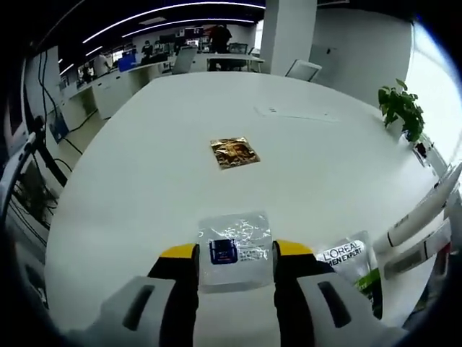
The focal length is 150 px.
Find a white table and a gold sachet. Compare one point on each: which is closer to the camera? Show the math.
White table: pixel (159, 166), depth ~ 21.5 cm
Gold sachet: pixel (234, 152), depth ~ 24.4 cm
Depths: 21.5 < 24.4
Answer: white table
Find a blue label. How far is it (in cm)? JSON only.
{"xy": [224, 251], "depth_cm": 10.2}
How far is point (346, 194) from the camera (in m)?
0.20
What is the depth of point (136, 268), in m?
0.11
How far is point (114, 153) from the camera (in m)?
0.23
